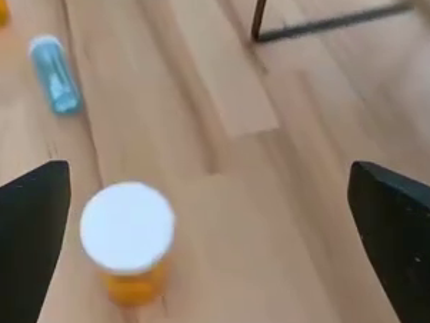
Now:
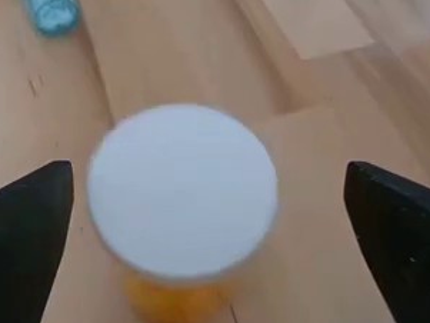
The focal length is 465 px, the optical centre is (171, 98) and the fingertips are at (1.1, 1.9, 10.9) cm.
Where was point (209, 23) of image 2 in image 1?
[169, 108]
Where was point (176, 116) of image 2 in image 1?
[129, 190]
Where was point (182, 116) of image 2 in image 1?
[132, 190]
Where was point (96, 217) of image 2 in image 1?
[84, 242]
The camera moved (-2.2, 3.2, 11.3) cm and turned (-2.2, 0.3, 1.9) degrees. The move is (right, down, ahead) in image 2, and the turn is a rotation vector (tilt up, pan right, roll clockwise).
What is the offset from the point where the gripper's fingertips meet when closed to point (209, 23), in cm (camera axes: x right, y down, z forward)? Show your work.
In image 1: (169, 108)
Lens distortion: small
Corrected for the turn = (169, 108) rotated by (2.2, -0.3, -1.9) degrees = (167, 90)
Disparity in y = 90 - 23 = 67 px
Pixels from centre = 90 - 98 = -8 px
Depth = (focal length × move down - pixels from centre × move ahead) / disparity = (465 × 3.2 - (-8) × 11.3) / 67 = (1488 - (-90.4)) / 67 = 1578.4 / 67 = 23.6 cm
Right of the camera = (x - centre x) × depth / focal length = (209 - 171) × 23.6 / 465 = 1.9 cm
Down from the camera = (y - centre y) × depth / focal length = (23 - 98) × 23.6 / 465 = -3.8 cm
From the fingertips = (right, down, depth) - fingertips = (1.9, -3.8, 23.6) - (1.1, 1.9, 10.9) = (0.8, -5.7, 12.7) cm
Between the fingers? no
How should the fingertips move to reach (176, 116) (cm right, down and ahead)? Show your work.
In image 1: (129, 190)
Lens distortion: small
Corrected for the turn = (129, 190) rotated by (2.2, -0.3, -1.9) degrees = (130, 173)
Disparity in y = 173 - 116 = 57 px
Pixels from centre = 173 - 98 = 75 px
Depth = (focal length × move down - pixels from centre × move ahead) / disparity = (465 × 3.2 - 75 × 11.3) / 57 = (1488 - 847.5) / 57 = 640.5 / 57 = 11.2 cm
Right of the camera = (x - centre x) × depth / focal length = (176 - 171) × 11.2 / 465 = 0.1 cm
Down from the camera = (y - centre y) × depth / focal length = (116 - 98) × 11.2 / 465 = 0.4 cm
From the fingertips = (right, down, depth) - fingertips = (0.1, 0.4, 11.2) - (1.1, 1.9, 10.9) = (-1.0, -1.5, 0.3) cm
Between the fingers? maybe
